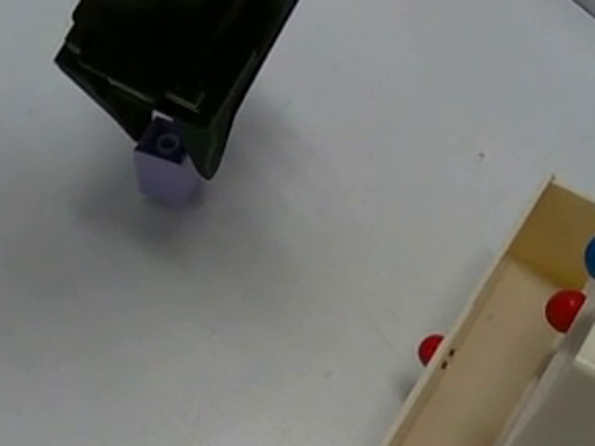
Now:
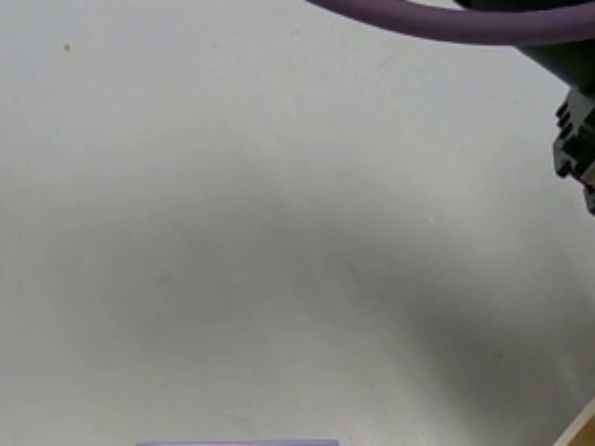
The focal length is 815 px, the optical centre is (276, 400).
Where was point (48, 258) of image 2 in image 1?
out of view
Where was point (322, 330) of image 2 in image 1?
[163, 367]
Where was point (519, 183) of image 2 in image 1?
[323, 223]
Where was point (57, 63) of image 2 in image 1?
out of view
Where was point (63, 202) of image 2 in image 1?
out of view
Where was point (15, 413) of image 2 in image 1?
out of view
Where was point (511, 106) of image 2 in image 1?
[307, 158]
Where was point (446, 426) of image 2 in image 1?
[288, 440]
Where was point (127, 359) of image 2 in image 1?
out of view
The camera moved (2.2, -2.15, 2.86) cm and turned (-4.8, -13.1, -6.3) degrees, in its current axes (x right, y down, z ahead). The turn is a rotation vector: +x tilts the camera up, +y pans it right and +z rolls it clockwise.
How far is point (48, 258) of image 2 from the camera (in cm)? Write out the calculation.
Match in image 1: out of view, so can't triangulate
Estimated depth ≈ 47.7 cm
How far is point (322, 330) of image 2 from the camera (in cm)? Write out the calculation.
Match in image 1: (163, 367)
Lens distortion: small
Corrected for the turn = (163, 367) rotated by (4.8, 13.1, 6.3) degrees = (358, 296)
Shift in x = 358 - 322 = 36 px
Pixels from centre = 358 - 276 = 82 px
Depth = (focal length · move right - pixels from centre · move ahead) / shift = (815 · 2.2 - 82 · 2.86) / 36 = (1793 - 234.52) / 36 = 1558.48 / 36 = 43.3 cm
